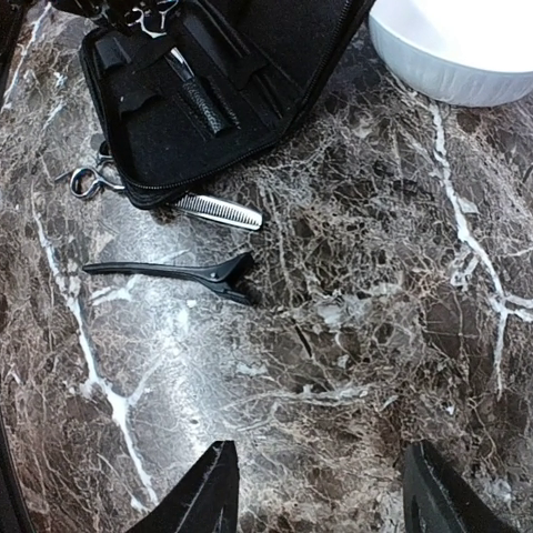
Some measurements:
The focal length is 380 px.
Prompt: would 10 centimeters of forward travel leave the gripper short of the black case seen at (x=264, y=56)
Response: Yes.

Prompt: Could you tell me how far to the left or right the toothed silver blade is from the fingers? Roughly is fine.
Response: In the left-right direction, the toothed silver blade is displaced from the claw by 7 centimeters to the left.

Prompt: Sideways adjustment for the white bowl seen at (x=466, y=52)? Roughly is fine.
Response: The side offset from the fingertips to the white bowl works out to 7 centimeters to the right.

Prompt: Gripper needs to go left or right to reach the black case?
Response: The black case is positioned to the gripper's left.

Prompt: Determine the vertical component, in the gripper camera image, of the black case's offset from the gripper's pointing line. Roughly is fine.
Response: According to the wrist camera, the black case sits relative to the claw's center line at 12 centimeters up.

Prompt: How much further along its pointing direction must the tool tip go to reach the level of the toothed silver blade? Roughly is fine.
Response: Only counting the approach direction, the toothed silver blade is forward of the fingertip plane by 14 centimeters.

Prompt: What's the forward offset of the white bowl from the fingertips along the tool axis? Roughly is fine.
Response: Looking down the gripper's axis, the fingertips are behind the white bowl by 12 centimeters.

